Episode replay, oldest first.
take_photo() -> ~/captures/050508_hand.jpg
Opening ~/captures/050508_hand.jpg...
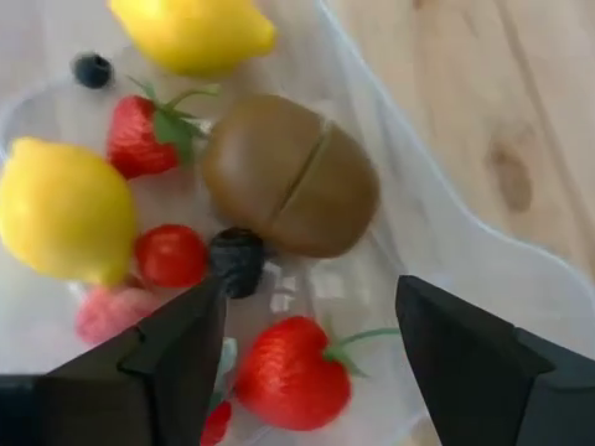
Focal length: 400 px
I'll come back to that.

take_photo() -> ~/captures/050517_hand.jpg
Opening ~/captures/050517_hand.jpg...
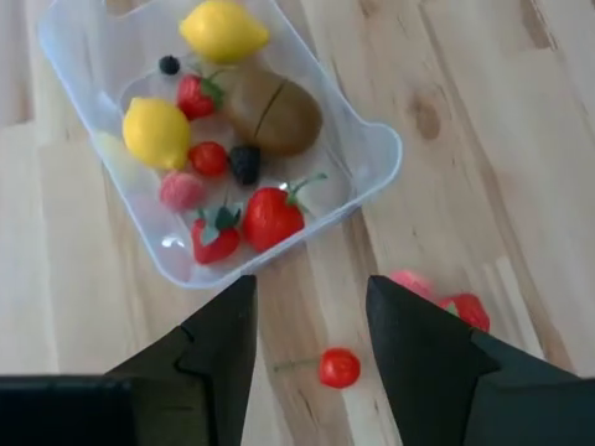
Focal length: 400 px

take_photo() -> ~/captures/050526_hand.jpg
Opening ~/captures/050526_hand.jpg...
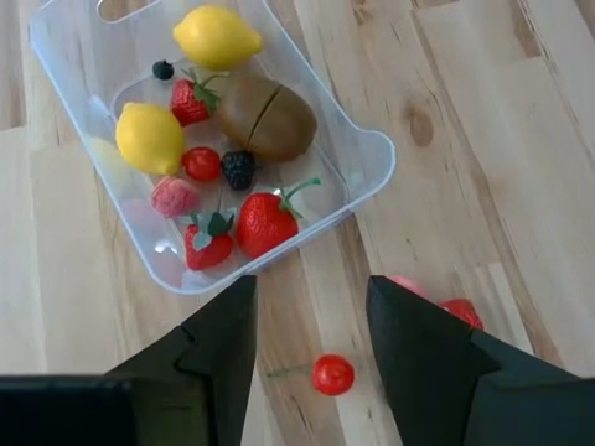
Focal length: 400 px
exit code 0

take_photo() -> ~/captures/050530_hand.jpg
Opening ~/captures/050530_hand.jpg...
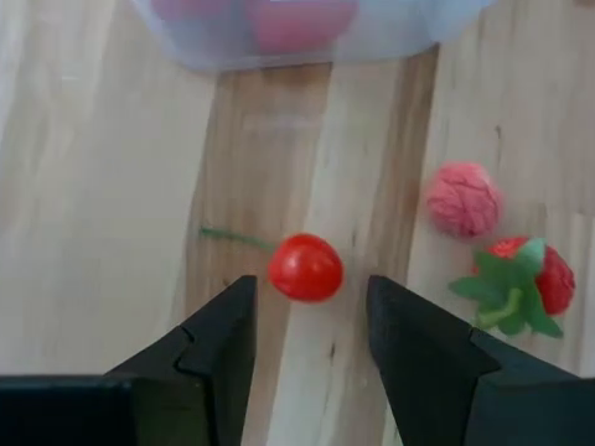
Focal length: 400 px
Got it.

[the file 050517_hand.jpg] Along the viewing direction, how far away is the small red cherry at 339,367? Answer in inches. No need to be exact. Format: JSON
{"estimate_in": 9}

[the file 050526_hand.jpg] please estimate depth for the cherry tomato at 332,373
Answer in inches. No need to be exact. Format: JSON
{"estimate_in": 9}

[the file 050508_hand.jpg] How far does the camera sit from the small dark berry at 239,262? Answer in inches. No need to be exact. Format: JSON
{"estimate_in": 6}

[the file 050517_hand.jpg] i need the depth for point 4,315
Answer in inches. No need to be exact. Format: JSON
{"estimate_in": 10}

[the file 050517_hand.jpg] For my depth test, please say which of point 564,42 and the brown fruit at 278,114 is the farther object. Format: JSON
{"estimate": "point 564,42"}

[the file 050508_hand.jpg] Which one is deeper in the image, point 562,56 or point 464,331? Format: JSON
{"estimate": "point 562,56"}

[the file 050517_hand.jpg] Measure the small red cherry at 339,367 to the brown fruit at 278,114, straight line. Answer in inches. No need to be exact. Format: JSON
{"estimate_in": 6}

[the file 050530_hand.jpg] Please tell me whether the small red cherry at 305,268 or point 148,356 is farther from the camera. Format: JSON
{"estimate": "small red cherry at 305,268"}

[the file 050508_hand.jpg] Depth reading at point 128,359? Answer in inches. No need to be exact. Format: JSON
{"estimate_in": 2}

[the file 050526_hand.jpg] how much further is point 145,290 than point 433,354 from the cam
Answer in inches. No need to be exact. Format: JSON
{"estimate_in": 7}

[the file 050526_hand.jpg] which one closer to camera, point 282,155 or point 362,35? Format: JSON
{"estimate": "point 282,155"}

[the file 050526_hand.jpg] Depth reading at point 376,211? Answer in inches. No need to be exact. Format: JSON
{"estimate_in": 11}

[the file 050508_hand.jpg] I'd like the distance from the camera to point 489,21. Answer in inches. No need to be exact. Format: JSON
{"estimate_in": 8}

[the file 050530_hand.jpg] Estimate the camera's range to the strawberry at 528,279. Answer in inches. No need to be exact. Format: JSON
{"estimate_in": 5}

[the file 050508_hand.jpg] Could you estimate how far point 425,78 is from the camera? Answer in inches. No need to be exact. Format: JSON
{"estimate_in": 8}

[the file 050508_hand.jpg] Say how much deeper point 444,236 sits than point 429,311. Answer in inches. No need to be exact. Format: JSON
{"estimate_in": 4}

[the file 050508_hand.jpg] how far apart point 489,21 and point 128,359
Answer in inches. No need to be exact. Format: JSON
{"estimate_in": 9}

